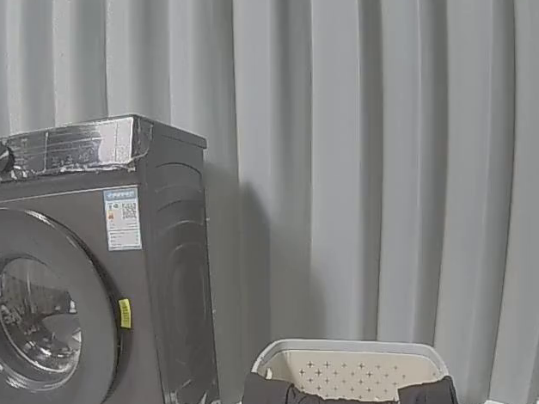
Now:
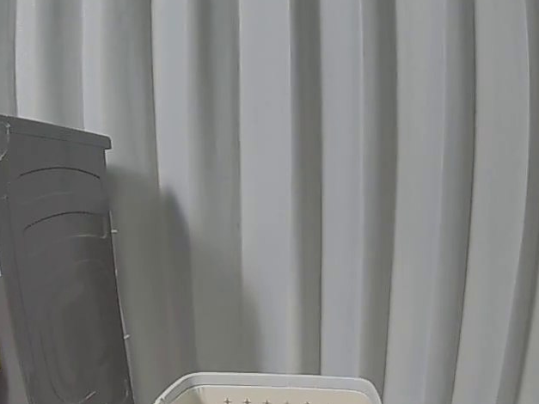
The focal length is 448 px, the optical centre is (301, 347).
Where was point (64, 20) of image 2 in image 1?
[154, 32]
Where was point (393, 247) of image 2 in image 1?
[442, 240]
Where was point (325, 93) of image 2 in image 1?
[387, 105]
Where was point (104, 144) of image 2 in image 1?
[202, 144]
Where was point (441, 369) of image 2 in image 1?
[482, 347]
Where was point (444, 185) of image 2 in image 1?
[488, 187]
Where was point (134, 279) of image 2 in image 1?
[217, 263]
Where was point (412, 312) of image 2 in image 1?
[458, 296]
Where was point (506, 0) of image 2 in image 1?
out of view
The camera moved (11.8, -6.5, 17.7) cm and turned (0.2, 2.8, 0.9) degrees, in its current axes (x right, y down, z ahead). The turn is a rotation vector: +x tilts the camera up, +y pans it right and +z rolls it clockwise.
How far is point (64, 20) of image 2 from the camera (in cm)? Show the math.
Match in image 1: (154, 32)
Lens distortion: too large to triangulate
Depth by eye ≈ 92.2 cm
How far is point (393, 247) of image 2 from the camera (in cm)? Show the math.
Match in image 1: (442, 240)
Lens distortion: too large to triangulate
Depth by eye ≈ 115.2 cm
